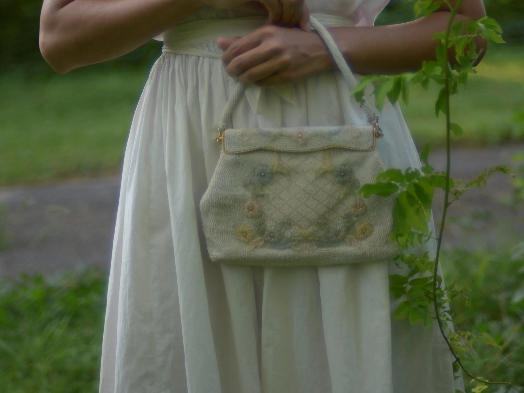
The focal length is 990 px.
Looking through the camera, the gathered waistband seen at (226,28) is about 123.4 centimeters away.
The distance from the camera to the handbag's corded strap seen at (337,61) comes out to 120.0 centimeters.
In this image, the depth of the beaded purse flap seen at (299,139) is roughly 118.9 centimeters.
